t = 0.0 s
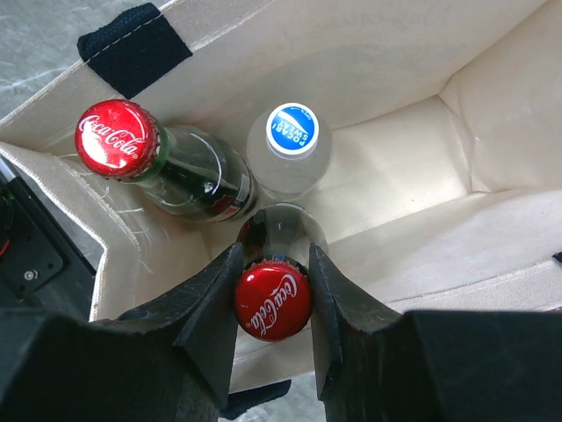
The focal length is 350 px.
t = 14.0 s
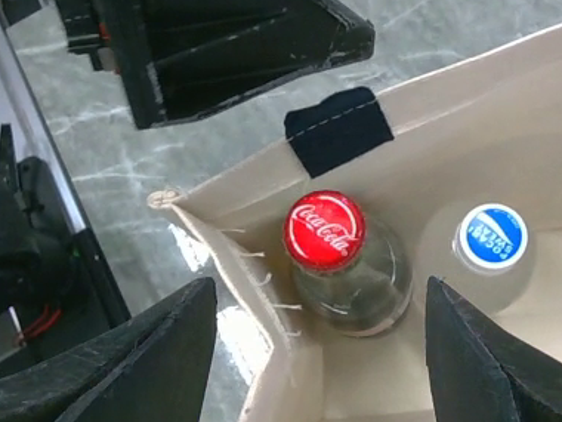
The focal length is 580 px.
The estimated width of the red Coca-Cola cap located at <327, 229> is 26 mm.
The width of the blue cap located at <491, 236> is 31 mm.
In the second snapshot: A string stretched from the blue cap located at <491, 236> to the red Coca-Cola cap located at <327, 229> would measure 99 mm.
